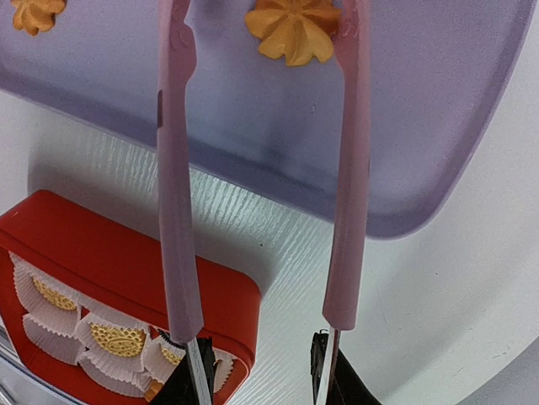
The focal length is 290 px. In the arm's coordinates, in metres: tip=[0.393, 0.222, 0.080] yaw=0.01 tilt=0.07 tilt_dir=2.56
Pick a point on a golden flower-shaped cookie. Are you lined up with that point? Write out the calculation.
Golden flower-shaped cookie: pixel (295, 29)
Going straight down, the gripper lands at: (269, 236)
Offset right in the picture ≈ 0.012 m
Offset up in the picture ≈ 0.109 m
Picture right, in the arm's axes = (cos(yaw), sin(yaw)) = (cos(0.01), sin(0.01)) = (1.000, 0.010)
Picture up, in the arm's axes = (-sin(yaw), cos(yaw)) = (-0.010, 1.000)
Move = offset right × picture right + offset up × picture up = 0.012 × (1.000, 0.010) + 0.109 × (-0.010, 1.000) = (0.011, 0.109) m
Target = tip + move = (0.393, 0.222) + (0.011, 0.109) = (0.404, 0.331) m
Distance to move = √(0.011² + 0.109²) = 0.110 m
Lined up (within 0.02 m)? 0.110 ≥ 0.02, so no
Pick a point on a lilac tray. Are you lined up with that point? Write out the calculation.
Lilac tray: pixel (264, 118)
Going straight down, the gripper lands at: (269, 236)
Offset right in the picture ≈ -0.001 m
Offset up in the picture ≈ 0.068 m
Picture right, in the arm's axes = (cos(yaw), sin(yaw)) = (cos(0.01), sin(0.01)) = (1.000, 0.010)
Picture up, in the arm's axes = (-sin(yaw), cos(yaw)) = (-0.010, 1.000)
Move = offset right × picture right + offset up × picture up = -0.001 × (1.000, 0.010) + 0.068 × (-0.010, 1.000) = (-0.002, 0.068) m
Target = tip + move = (0.393, 0.222) + (-0.002, 0.068) = (0.391, 0.290) m
Distance to move = √((-0.002)² + 0.068²) = 0.068 m
Lined up (within 0.02 m)? 0.068 ≥ 0.02, so no
